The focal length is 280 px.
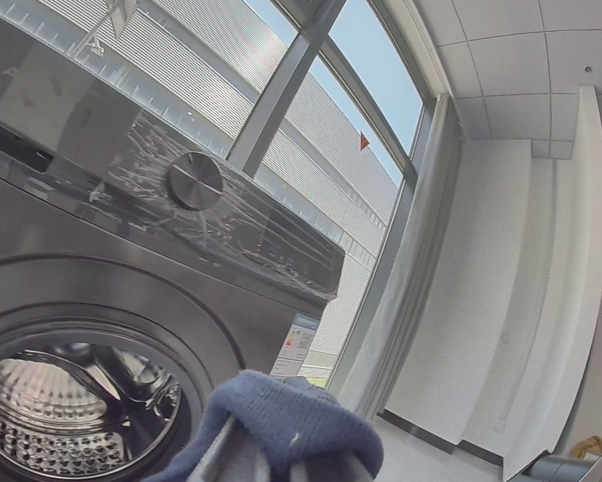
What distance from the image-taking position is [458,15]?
145.9 centimetres

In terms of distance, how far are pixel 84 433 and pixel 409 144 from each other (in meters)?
2.65

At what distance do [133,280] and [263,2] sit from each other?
155.0 centimetres

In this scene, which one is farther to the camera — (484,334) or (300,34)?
(484,334)

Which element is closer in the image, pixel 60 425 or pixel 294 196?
pixel 60 425

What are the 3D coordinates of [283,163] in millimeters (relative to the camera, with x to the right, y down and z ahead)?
(-85, -387, 1358)

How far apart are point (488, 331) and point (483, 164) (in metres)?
1.55

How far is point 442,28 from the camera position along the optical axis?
1.61m

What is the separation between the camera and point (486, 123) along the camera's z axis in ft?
7.52

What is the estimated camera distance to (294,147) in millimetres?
1396

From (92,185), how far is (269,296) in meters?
0.25

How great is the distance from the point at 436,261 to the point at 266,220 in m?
2.40

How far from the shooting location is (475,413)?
1.86m

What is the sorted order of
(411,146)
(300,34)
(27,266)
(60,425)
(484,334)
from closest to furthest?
(27,266)
(60,425)
(300,34)
(484,334)
(411,146)

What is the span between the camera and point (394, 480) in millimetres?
1222

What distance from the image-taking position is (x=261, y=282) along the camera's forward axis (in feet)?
1.16

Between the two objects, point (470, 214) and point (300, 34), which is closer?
point (300, 34)

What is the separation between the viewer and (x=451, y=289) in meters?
2.29

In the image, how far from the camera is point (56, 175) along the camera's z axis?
180mm

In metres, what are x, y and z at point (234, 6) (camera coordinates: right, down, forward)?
(-0.290, -1.117, 1.051)

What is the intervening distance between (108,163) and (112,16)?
104.0 centimetres

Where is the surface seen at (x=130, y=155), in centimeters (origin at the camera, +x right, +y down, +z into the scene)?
(-15.5, -8.0, 22.2)

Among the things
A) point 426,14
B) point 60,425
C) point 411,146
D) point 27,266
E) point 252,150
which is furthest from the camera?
point 411,146
